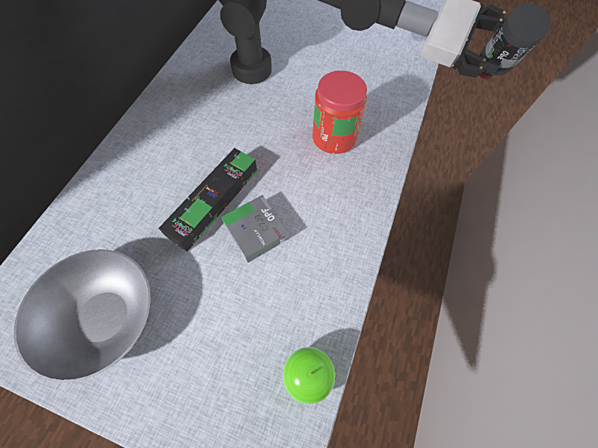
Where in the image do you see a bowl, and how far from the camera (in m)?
(82, 316), 0.487 m

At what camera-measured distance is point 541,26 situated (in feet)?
1.599

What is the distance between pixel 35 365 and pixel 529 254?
0.941 metres

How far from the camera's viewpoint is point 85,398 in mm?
445

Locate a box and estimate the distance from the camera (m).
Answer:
(208, 199), 0.537 m

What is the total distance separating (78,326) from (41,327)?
4.4 cm

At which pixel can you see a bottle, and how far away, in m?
(516, 37), 0.488 m

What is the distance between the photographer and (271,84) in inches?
27.72

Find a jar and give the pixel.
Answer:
(338, 111)

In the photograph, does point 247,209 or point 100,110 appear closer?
point 247,209

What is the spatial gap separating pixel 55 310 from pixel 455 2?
0.793 m

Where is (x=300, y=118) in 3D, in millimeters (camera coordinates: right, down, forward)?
(4, -214, 665)

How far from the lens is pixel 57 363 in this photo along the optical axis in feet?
1.444

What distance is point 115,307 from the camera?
0.494 metres

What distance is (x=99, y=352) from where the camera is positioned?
464mm

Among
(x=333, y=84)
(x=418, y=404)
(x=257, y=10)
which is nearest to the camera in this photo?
(x=333, y=84)

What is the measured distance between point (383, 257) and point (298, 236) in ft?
2.648

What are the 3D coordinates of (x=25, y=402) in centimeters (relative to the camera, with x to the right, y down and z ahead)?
(-87.2, 57.2, 105.0)

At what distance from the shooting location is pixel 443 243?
131.0 centimetres

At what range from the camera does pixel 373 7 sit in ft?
1.808

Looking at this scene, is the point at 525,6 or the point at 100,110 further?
the point at 100,110
